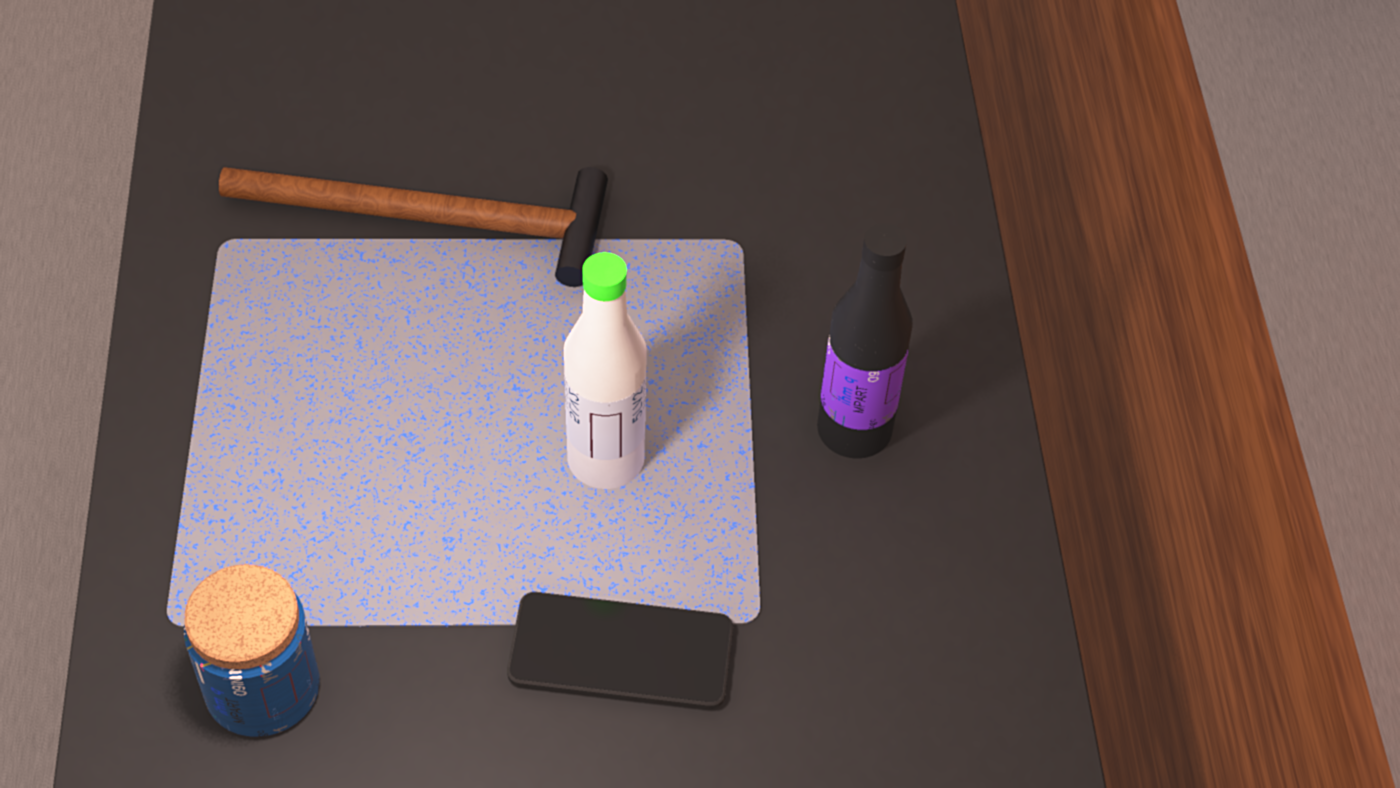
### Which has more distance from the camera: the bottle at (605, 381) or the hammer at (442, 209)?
the hammer

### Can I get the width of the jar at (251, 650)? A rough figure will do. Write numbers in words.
eight centimetres

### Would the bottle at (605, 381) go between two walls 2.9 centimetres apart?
no

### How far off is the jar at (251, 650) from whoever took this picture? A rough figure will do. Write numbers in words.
one hundred thirty-nine centimetres

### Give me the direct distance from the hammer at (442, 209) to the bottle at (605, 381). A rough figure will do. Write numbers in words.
thirty-two centimetres

